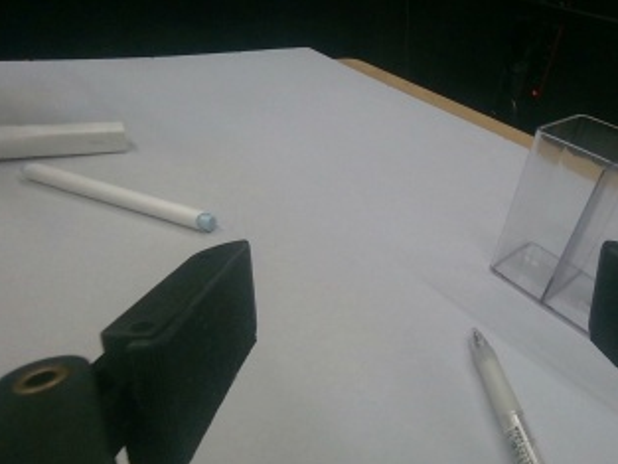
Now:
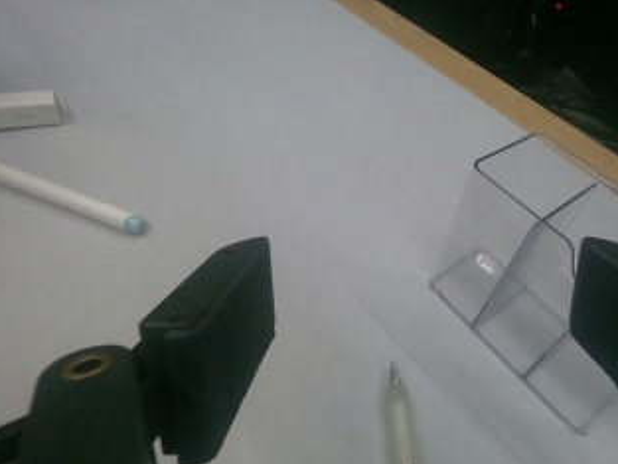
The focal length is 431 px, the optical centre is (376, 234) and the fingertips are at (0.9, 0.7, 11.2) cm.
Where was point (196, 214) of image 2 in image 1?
[259, 216]
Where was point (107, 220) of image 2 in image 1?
[180, 219]
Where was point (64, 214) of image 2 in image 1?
[136, 216]
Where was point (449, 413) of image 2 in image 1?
[539, 373]
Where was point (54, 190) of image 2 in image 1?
[129, 195]
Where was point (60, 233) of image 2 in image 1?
[134, 232]
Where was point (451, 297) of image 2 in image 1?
[514, 278]
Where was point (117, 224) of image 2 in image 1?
[189, 222]
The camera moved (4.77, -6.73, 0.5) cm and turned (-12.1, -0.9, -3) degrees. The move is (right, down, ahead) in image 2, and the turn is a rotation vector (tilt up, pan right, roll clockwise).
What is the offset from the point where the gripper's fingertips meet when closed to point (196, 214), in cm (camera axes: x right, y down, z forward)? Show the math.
Match in image 1: (259, 216)
Lens distortion: small
With the camera's turn undone = (259, 216) rotated by (12.1, 0.9, 3) degrees = (266, 117)
Parallax in y = 117 - 214 = -97 px
Pixels from centre = 117 - 234 = -117 px
Depth = (focal length × move down - pixels from centre × move ahead) / parallax = (431 × (-6.73) - (-117) × 0.5) / (-97) = (-2900.63 - (-58.5)) / (-97) = -2842.13 / (-97) = 29.3 cm
Right of the camera = (x - centre x) × depth / focal length = (196 - 376) × 29.3 / 431 = -12.2 cm
Down from the camera = (y - centre y) × depth / focal length = (214 - 234) × 29.3 / 431 = -1.4 cm
Offset = (right, down, depth) - fingertips = (-12.2, -1.4, 29.3) - (0.9, 0.7, 11.2) = (-13.1, -2.1, 18.1) cm
Between the fingers? no
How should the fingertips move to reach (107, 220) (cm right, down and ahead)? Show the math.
Match in image 1: (180, 219)
Lens distortion: small
With the camera's turn undone = (180, 219) rotated by (12.1, 0.9, 3) degrees = (185, 116)
Parallax in y = 116 - 220 = -104 px
Pixels from centre = 116 - 234 = -118 px
Depth = (focal length × move down - pixels from centre × move ahead) / parallax = (431 × (-6.73) - (-118) × 0.5) / (-104) = (-2900.63 - (-59)) / (-104) = -2841.63 / (-104) = 27.3 cm
Right of the camera ≈ -17.2 cm
Down from the camera ≈ -0.9 cm
Offset = (right, down, depth) - fingertips = (-17.2, -0.9, 27.3) - (0.9, 0.7, 11.2) = (-18.1, -1.6, 16.1) cm
Between the fingers? no
